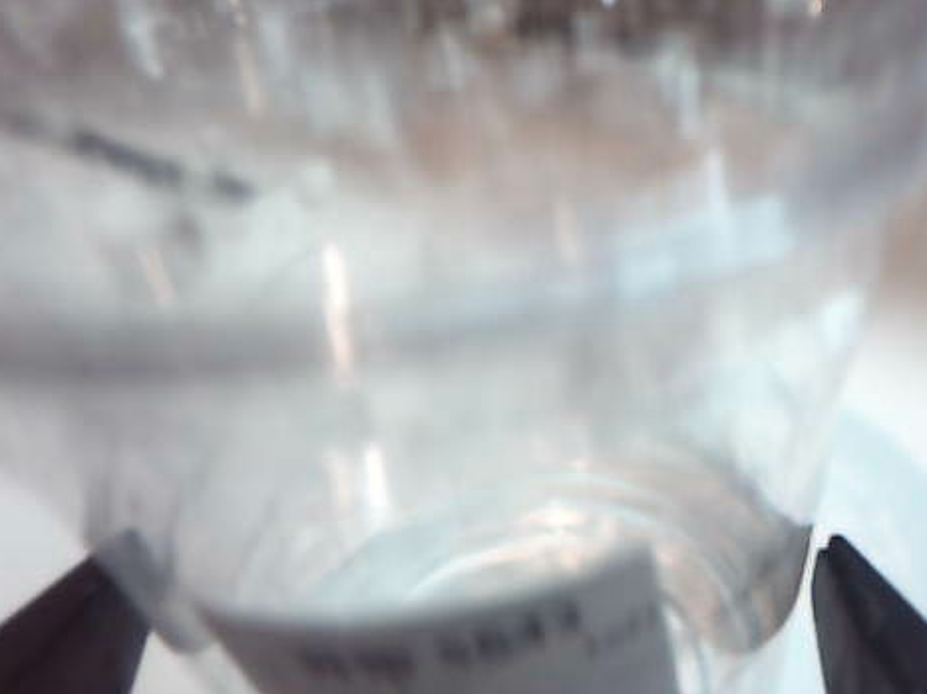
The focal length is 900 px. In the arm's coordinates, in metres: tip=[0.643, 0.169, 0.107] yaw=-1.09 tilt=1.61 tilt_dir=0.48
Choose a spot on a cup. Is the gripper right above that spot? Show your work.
Cup: pixel (482, 237)
Spot straight below the gripper: below the picture
Gap right in the picture ≈ -0.025 m
Gap up in the picture ≈ 0.163 m
Picture right, in the arm's axes = (cos(yaw), sin(yaw)) = (cos(-1.09), sin(-1.09)) = (0.462, -0.887)
Picture up, in the arm's axes = (-sin(yaw), cos(yaw)) = (0.887, 0.462)
Move = gap right × picture right + gap up × picture up = -0.025 × (0.462, -0.887) + 0.163 × (0.887, 0.462) = (0.133, 0.097) m
New position = tip + move = (0.643, 0.169) + (0.133, 0.097) = (0.776, 0.266) m
Distance to move = √(0.133² + 0.097²) = 0.165 m
Lined up (within 0.02 m)? 0.165 ≥ 0.02, so no
